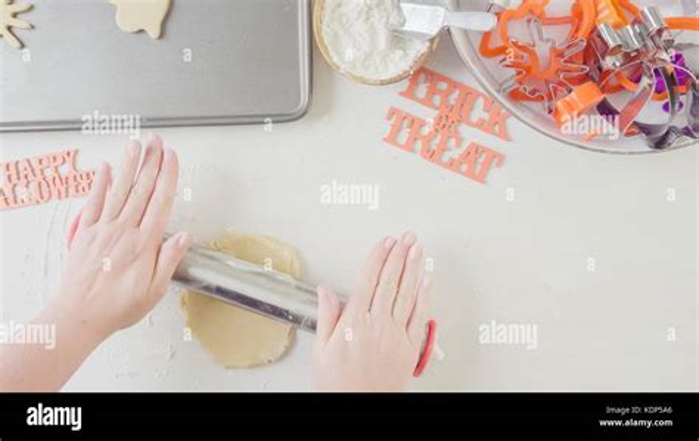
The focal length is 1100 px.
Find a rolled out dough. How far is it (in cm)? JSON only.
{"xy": [238, 322], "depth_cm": 103.5}
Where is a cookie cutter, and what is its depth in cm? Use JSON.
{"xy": [541, 75], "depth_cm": 101.2}
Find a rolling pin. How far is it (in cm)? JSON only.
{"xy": [258, 291], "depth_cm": 99.8}
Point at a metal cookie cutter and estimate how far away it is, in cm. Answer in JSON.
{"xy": [631, 39], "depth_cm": 97.8}
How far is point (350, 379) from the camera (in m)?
0.985
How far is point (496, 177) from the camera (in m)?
1.063
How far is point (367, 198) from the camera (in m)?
1.058
